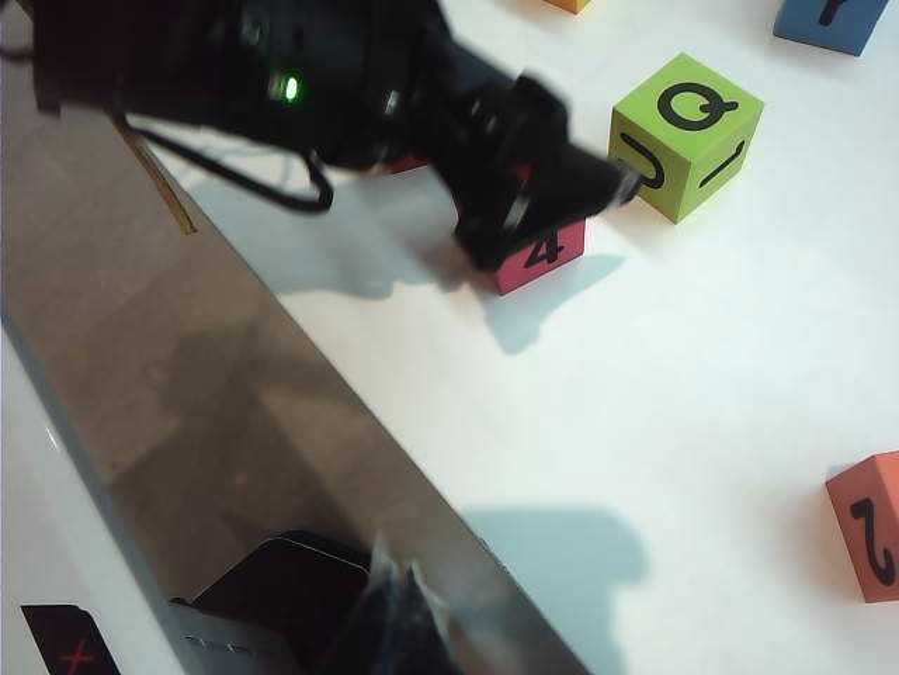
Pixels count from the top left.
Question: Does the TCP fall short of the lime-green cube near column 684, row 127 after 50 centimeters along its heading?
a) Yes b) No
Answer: b

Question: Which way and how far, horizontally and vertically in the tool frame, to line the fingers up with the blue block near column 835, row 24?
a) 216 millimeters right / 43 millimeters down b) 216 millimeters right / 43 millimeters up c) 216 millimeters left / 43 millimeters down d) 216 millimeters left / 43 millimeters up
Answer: b

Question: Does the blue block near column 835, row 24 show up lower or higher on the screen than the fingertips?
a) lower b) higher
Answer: b

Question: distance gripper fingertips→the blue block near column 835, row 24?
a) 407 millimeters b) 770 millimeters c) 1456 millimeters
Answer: a

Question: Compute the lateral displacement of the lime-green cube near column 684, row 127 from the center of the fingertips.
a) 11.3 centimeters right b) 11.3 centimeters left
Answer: a

